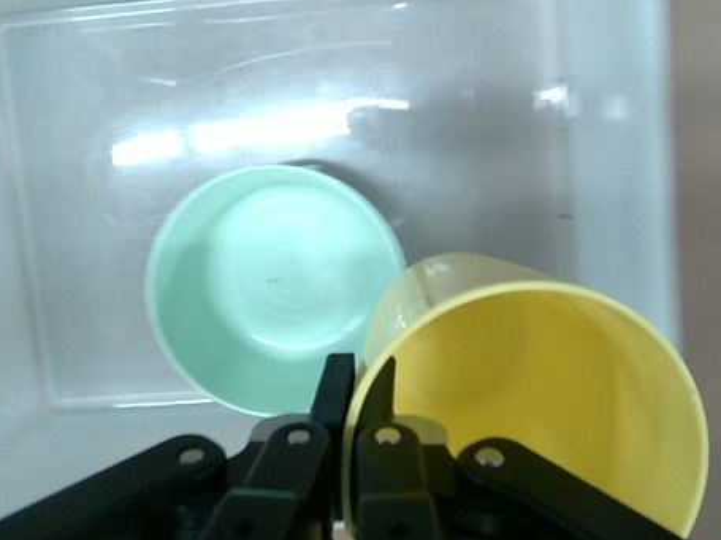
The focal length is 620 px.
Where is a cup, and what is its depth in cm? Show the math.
Location: (273, 262)
Edges: (206, 391), (322, 172)
Apparent size = √((322 - 206)² + (391 - 172)²) = 248 px
True size ≈ 12.0 cm
Depth = focal length · true size / apparent size = 620 · 12.0 / 248 = 30.0 cm
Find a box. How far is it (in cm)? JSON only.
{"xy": [442, 40], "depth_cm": 31.5}
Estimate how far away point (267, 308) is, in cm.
33.1
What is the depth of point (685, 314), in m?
0.325
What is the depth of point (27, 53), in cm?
32.4
